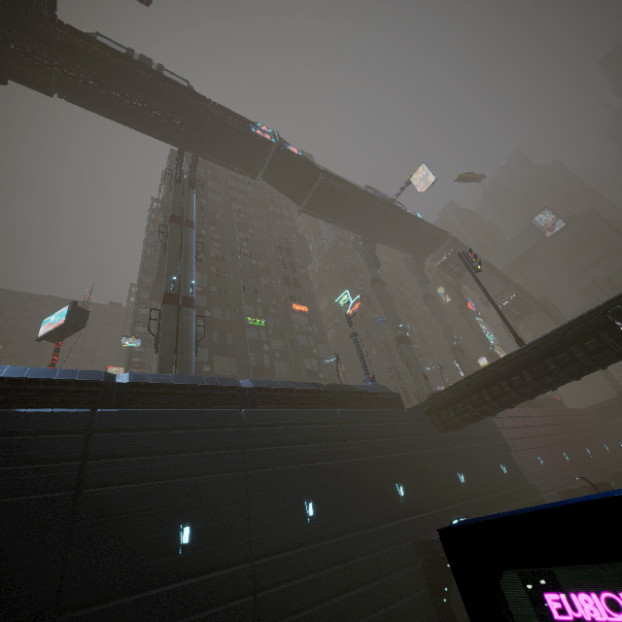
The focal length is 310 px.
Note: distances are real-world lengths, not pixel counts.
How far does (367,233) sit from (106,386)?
36.6 meters

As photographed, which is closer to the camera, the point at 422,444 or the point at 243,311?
the point at 422,444

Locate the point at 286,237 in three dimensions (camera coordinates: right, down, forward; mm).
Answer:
(-3643, -10787, 45719)

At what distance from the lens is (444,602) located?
46.9 feet

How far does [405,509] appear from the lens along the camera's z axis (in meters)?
17.0

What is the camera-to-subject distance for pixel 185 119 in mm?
29906

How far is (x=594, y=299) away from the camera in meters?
62.6

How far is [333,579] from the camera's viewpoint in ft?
42.4

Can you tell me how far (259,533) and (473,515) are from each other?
14.1 metres

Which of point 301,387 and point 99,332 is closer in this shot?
point 301,387

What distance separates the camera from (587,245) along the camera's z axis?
6494cm

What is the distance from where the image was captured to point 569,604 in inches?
92.2

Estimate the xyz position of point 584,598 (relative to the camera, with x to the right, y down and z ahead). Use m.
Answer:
(2.00, 2.10, 2.28)

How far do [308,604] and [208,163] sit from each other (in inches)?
2109

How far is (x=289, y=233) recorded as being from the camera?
162 ft

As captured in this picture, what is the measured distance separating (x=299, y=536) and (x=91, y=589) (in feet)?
24.5

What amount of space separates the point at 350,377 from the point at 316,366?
33.6ft

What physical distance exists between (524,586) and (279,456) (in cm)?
1353

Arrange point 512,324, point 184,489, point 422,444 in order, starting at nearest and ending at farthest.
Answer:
1. point 184,489
2. point 422,444
3. point 512,324

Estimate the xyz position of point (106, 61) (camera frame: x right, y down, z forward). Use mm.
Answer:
(-17144, -20891, 26062)

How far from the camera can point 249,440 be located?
47.7 feet

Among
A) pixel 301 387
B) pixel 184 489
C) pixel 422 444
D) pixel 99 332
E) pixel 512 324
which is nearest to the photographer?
pixel 184 489

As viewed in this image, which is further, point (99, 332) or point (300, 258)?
point (99, 332)
